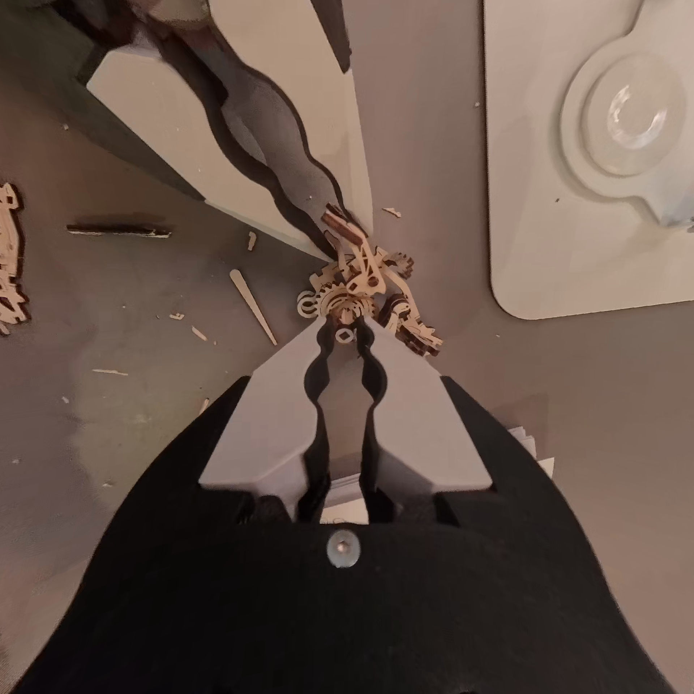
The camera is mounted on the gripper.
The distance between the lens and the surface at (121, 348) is 0.19 metres.
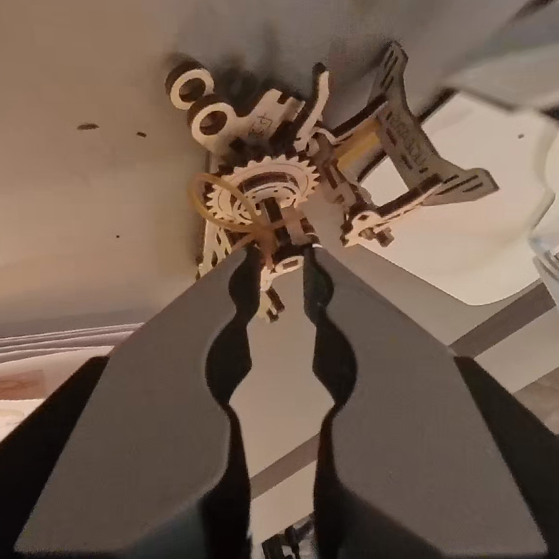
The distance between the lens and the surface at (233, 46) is 0.15 metres.
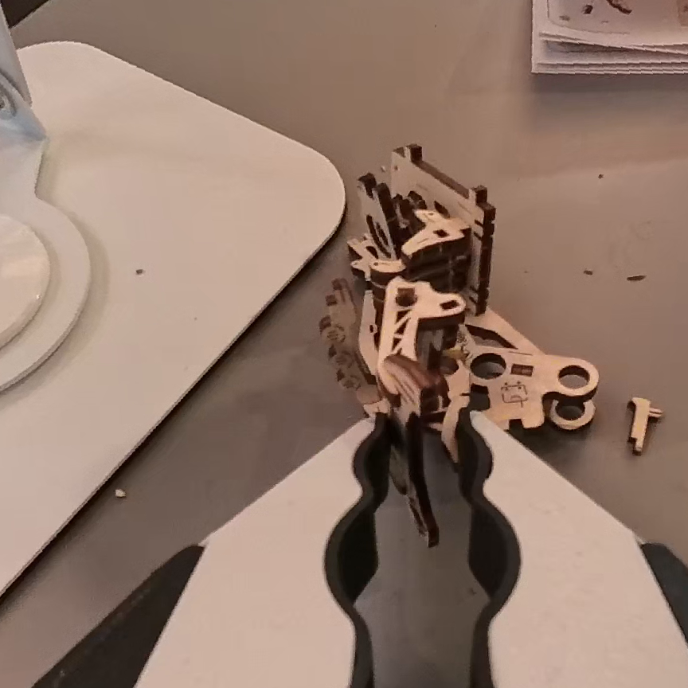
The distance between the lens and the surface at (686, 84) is 0.25 metres.
